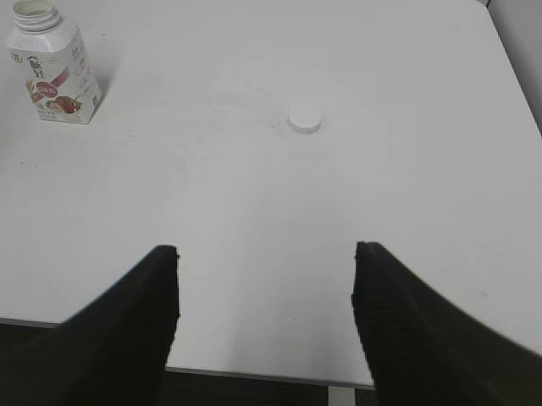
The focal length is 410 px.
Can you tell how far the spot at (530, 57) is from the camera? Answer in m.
approx. 0.606 m
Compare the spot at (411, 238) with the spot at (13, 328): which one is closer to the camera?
the spot at (13, 328)
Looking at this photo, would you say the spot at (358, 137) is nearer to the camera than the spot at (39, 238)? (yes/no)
no
